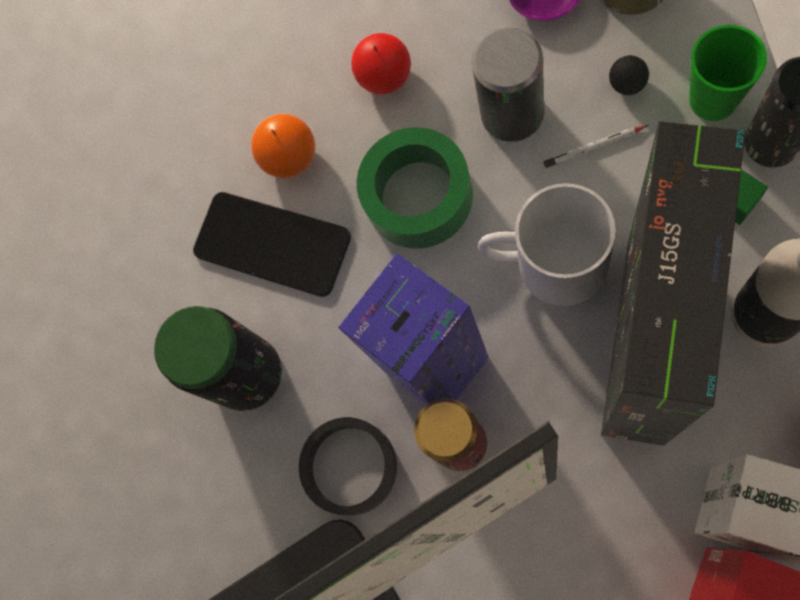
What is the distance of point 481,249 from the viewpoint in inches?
34.84

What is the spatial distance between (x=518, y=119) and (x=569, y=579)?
0.44m

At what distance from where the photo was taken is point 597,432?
0.89 metres

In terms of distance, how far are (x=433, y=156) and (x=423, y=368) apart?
0.31 meters

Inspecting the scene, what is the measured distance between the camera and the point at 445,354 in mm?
749

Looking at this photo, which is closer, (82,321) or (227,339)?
(227,339)

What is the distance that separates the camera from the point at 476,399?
918mm

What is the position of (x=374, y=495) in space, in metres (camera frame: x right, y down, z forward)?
(-0.024, 0.185, 0.887)

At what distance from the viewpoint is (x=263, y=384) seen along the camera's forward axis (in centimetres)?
90.4

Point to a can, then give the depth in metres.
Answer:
(509, 83), 0.860 metres

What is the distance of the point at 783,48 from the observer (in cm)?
187.7

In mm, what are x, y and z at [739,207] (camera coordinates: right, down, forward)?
(321, -87, 887)

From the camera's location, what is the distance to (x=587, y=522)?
87.4cm

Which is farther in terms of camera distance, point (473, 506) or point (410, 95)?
point (410, 95)

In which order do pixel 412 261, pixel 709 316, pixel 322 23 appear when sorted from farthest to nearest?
pixel 322 23 > pixel 412 261 > pixel 709 316

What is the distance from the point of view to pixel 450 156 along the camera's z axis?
3.055ft

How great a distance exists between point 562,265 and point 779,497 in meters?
0.32

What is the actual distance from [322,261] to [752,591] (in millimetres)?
511
